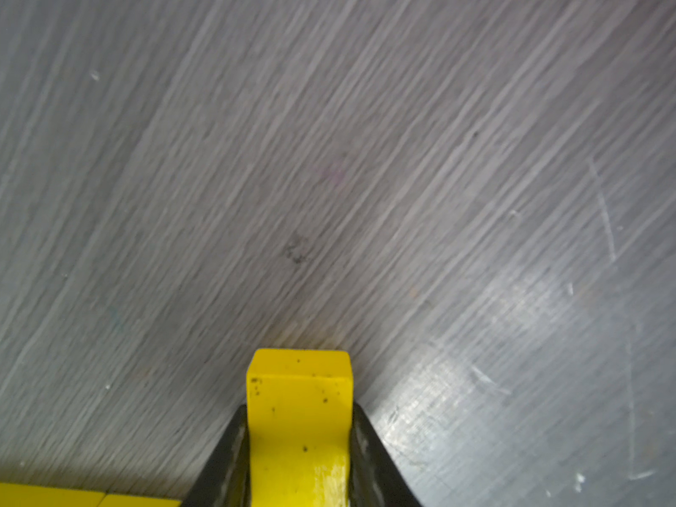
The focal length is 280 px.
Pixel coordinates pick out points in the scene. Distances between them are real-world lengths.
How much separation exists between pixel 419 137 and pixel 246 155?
5.0 centimetres

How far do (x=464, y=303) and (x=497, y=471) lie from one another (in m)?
0.06

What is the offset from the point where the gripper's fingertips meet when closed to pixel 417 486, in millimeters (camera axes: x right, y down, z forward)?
(37, 24, 7)

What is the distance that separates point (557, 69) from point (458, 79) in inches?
0.96

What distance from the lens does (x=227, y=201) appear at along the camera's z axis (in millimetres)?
85

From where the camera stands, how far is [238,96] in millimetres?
80

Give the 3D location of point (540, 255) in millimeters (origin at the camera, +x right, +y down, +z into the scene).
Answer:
(57, 1, 88)

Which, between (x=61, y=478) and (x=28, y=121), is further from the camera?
(x=61, y=478)

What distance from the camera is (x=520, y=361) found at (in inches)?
3.69

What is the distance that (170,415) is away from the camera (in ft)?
0.32

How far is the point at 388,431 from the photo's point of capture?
0.10 m

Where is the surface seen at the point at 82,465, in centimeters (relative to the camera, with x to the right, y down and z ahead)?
(-10.1, 7.8, 10.1)

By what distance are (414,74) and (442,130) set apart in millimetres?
16

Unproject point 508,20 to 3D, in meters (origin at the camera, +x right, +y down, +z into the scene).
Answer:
(0.043, -0.055, 0.078)

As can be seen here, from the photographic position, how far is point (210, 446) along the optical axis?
0.324 ft

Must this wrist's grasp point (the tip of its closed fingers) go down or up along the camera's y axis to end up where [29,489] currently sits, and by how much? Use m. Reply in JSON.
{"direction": "down", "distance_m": 0.039}

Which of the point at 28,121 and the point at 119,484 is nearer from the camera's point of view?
the point at 28,121

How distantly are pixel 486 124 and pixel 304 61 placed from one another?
52mm

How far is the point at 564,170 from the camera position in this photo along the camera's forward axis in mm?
85

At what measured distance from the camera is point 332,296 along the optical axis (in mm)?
90

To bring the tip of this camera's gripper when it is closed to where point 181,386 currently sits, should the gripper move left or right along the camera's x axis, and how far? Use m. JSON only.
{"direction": "left", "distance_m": 0.045}

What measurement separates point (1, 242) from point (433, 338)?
0.492 ft

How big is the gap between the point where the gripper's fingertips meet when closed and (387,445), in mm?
29

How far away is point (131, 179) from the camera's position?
0.08 metres
